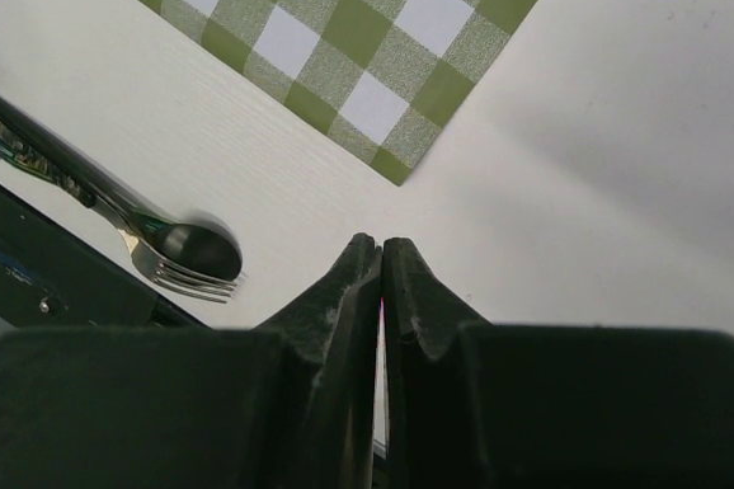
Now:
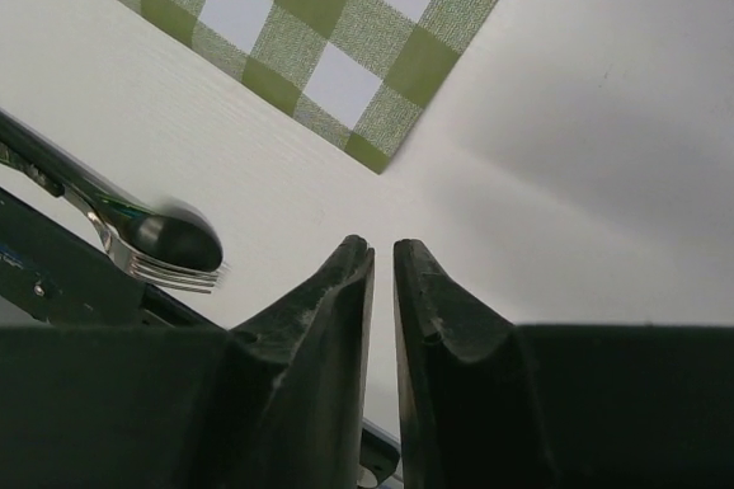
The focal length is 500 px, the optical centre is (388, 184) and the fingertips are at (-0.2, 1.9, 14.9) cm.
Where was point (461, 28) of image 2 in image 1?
[477, 63]
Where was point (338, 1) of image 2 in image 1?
[376, 38]
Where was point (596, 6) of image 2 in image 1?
[583, 50]
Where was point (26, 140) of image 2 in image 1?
[65, 153]
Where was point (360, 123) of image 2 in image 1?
[388, 139]
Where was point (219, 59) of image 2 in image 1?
[267, 83]
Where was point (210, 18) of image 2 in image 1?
[262, 48]
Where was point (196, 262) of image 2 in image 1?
[217, 271]
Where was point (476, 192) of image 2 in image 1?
[483, 201]
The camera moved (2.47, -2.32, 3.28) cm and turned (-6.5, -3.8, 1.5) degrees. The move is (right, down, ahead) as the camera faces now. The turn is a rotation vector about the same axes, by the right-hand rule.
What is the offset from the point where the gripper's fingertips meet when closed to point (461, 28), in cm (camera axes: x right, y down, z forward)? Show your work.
Match in image 1: (477, 63)
Lens distortion: small
With the camera's turn undone = (477, 63) rotated by (6.5, 3.8, -1.5) degrees = (511, -4)
Parallax in x = 511 - 461 = 50 px
Pixels from centre = 511 - 388 = 123 px
Depth = (focal length * move right - pixels from centre * move ahead) / parallax = (500 * 2.47 - 123 * 3.28) / 50 = (1235 - 403.44) / 50 = 831.56 / 50 = 16.6 cm
Right of the camera = (x - centre x) * depth / focal length = (461 - 388) * 16.6 / 500 = 2.4 cm
Down from the camera = (y - centre y) * depth / focal length = (28 - 184) * 16.6 / 500 = -5.2 cm
From the fingertips = (right, down, depth) - fingertips = (2.4, -5.2, 16.6) - (-0.2, 1.9, 14.9) = (2.6, -7.1, 1.7) cm
Between the fingers? no
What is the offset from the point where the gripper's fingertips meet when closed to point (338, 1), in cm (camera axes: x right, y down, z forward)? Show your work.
Match in image 1: (376, 38)
Lens distortion: small
With the camera's turn undone = (376, 38) rotated by (6.5, 3.8, -1.5) degrees = (405, -26)
Parallax in x = 405 - 338 = 67 px
Pixels from centre = 405 - 388 = 17 px
Depth = (focal length * move right - pixels from centre * move ahead) / parallax = (500 * 2.47 - 17 * 3.28) / 67 = (1235 - 55.76) / 67 = 1179.24 / 67 = 17.6 cm
Right of the camera = (x - centre x) * depth / focal length = (338 - 388) * 17.6 / 500 = -1.8 cm
Down from the camera = (y - centre y) * depth / focal length = (1 - 184) * 17.6 / 500 = -6.4 cm
From the fingertips = (right, down, depth) - fingertips = (-1.8, -6.4, 17.6) - (-0.2, 1.9, 14.9) = (-1.6, -8.3, 2.7) cm
Between the fingers? no
